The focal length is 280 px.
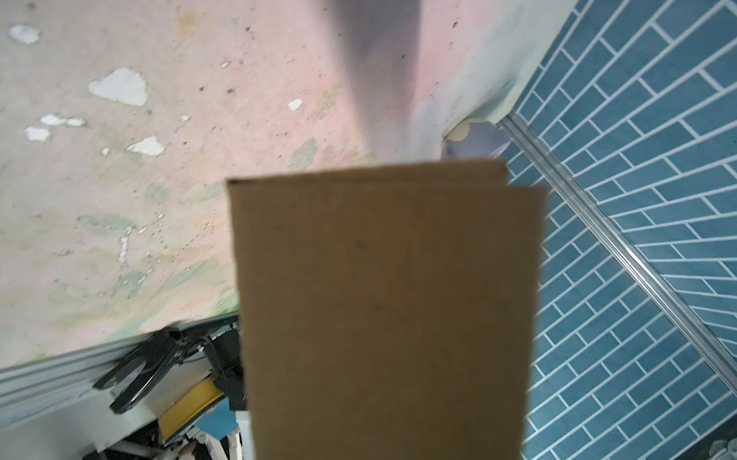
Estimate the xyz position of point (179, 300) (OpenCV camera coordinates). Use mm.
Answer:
(-222, 77, 328)

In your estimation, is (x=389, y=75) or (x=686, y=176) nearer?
(x=389, y=75)

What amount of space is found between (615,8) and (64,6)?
1.974ft

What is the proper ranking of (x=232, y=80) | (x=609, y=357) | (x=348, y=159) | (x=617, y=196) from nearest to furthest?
1. (x=232, y=80)
2. (x=348, y=159)
3. (x=617, y=196)
4. (x=609, y=357)

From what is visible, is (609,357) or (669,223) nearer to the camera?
(669,223)

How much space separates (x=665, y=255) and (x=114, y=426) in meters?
1.229

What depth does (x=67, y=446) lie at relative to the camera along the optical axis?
0.477 m

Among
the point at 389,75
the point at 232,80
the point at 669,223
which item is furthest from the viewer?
the point at 669,223

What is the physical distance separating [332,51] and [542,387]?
2.764 ft

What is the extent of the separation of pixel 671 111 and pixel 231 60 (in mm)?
604

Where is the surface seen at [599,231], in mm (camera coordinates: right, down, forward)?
(577, 7, 709)

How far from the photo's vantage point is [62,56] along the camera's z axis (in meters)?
0.110

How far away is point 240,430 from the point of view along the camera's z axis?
0.079 meters

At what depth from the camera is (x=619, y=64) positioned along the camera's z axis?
18.22 inches

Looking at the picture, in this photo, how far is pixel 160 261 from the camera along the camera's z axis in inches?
9.78

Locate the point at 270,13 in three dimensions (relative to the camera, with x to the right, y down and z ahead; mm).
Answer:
(-50, -102, 149)

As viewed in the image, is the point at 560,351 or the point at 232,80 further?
the point at 560,351

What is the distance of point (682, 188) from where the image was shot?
492mm

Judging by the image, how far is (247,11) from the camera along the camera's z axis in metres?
0.141

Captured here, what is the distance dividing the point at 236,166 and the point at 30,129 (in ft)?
0.352

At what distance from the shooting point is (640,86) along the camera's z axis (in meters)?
0.453

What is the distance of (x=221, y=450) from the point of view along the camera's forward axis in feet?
0.228

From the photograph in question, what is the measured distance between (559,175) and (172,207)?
825mm
